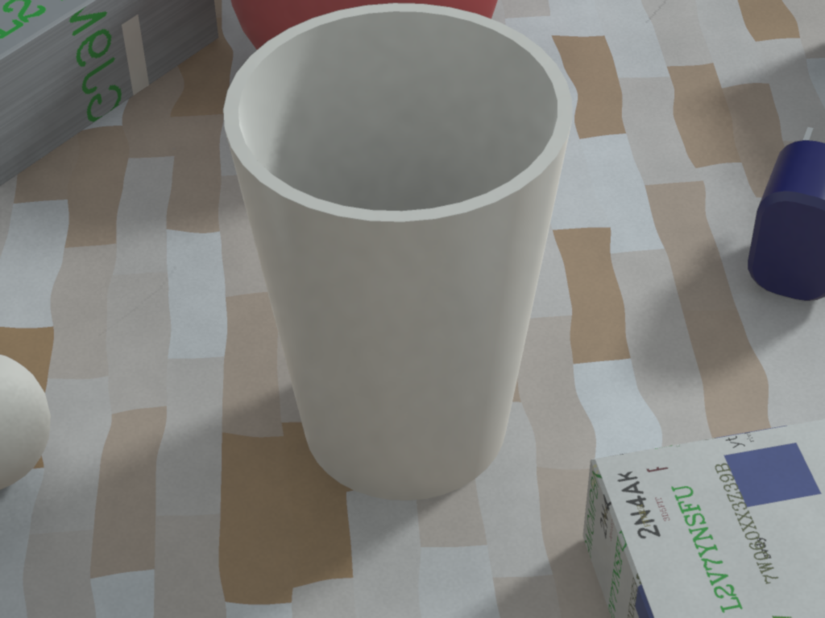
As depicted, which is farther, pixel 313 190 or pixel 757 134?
pixel 757 134

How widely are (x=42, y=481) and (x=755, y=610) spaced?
0.170 meters

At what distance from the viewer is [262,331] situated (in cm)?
42.8

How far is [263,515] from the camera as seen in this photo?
15.21 inches

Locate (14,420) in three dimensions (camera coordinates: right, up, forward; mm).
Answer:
(-90, -25, 374)

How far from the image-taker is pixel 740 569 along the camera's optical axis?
33.8cm

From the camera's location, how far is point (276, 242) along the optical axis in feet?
1.091

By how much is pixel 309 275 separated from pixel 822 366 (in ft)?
0.498

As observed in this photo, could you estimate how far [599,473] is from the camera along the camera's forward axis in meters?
0.357

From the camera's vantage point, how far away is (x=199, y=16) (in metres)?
0.505

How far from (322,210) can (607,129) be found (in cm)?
18.9

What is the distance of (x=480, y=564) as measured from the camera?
1.233ft

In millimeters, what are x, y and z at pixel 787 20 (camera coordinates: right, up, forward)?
(118, 91, 521)

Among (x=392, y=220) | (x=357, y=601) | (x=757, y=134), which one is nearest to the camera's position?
(x=392, y=220)

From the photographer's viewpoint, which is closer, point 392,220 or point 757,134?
point 392,220

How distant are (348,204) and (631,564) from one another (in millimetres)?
108

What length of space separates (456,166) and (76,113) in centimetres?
14.9

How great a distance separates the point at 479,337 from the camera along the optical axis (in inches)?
13.68

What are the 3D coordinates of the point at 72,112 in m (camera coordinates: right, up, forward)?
(-0.098, 0.057, 0.479)

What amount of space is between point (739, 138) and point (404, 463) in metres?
0.166

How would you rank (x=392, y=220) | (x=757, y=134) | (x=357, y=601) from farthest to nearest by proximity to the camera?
(x=757, y=134), (x=357, y=601), (x=392, y=220)

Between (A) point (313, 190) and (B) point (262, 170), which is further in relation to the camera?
(A) point (313, 190)

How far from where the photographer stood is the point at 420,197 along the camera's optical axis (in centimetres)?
39.0
